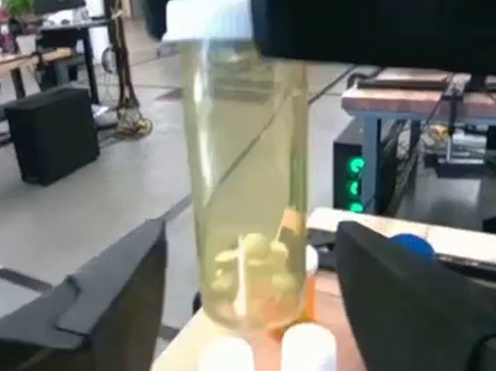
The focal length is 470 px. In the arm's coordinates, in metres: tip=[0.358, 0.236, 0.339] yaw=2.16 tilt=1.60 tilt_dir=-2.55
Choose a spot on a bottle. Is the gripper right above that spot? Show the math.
Bottle: pixel (245, 90)
Where the gripper would land: (261, 243)
Error right in the image: about -0.002 m
Error up in the image: about -0.017 m, after correcting for the viewing angle (in raw pixels, the point is above the landing spot)
Image right, in the arm's axes = (cos(yaw), sin(yaw)) = (cos(2.16), sin(2.16)) = (-0.556, 0.831)
Image up, in the arm's axes = (-sin(yaw), cos(yaw)) = (-0.831, -0.556)
Move = error right * image right + error up * image up = -0.002 * (-0.556, 0.831) + (-0.017) * (-0.831, -0.556) = (0.015, 0.008) m
Goal = tip + move = (0.358, 0.236) + (0.015, 0.008) = (0.373, 0.244) m
Length of the move = sqrt(0.015^2 + 0.008^2) = 0.017 m
Lined up (within 0.02 m)? 0.017 < 0.02, so yes
